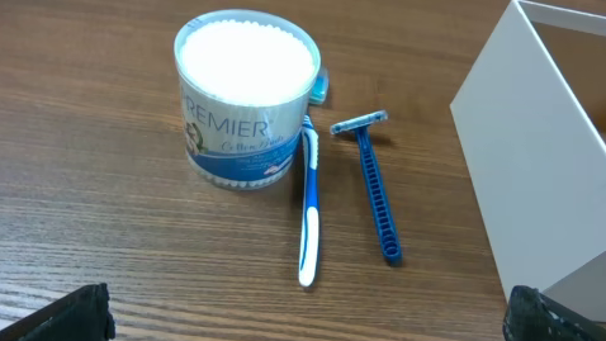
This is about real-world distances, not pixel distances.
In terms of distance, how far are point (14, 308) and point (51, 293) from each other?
1.6 centimetres

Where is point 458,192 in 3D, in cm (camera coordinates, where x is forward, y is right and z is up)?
(29.5, 11.2, -1.5)

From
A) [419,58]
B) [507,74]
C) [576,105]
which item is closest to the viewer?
[576,105]

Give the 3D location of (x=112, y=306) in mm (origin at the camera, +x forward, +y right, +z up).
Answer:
(207, -95, -67)

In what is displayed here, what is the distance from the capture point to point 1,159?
249 millimetres

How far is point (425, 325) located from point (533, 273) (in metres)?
0.066

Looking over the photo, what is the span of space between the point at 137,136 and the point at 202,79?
9.7 centimetres

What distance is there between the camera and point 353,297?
0.231m

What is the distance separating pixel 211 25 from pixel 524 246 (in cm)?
21.9

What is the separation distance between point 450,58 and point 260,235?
279mm

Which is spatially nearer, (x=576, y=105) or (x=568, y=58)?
(x=576, y=105)

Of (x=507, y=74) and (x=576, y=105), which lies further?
(x=507, y=74)

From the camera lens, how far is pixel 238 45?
22.8 centimetres

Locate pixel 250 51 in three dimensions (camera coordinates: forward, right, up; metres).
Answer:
(0.227, -0.029, 0.066)

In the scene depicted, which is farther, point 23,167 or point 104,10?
point 104,10

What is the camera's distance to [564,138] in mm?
211

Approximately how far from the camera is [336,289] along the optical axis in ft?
0.764

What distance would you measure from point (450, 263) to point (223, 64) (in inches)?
7.10

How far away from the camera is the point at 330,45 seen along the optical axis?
384 millimetres

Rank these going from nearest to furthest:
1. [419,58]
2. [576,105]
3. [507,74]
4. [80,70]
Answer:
1. [576,105]
2. [507,74]
3. [80,70]
4. [419,58]

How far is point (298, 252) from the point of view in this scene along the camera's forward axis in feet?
0.798

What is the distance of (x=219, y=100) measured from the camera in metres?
0.203

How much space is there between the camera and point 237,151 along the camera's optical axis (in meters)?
0.234
